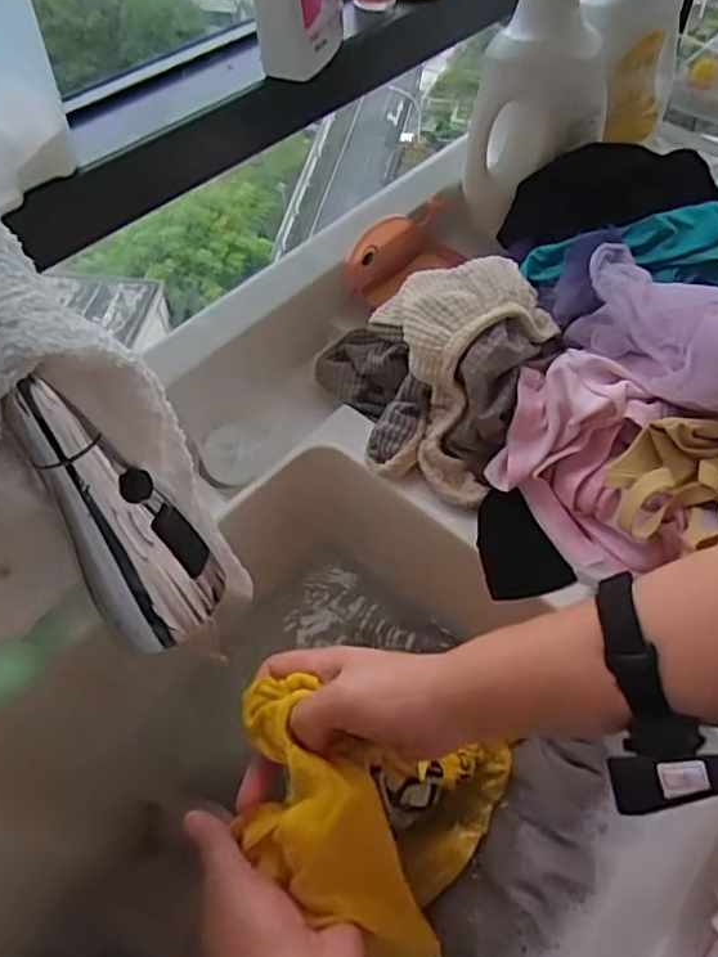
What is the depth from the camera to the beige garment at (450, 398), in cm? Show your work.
Edge pixels: (494, 256), (391, 478)
True span across the view ~ 21.8 cm
Span in pixels = sqrt((494 - 391)**2 + (478 - 256)**2) = 245 px
Focal length ~ 720 px
Depth = focal length * true span / span in pixels = 720 * 21.8 / 245 = 64.1 cm
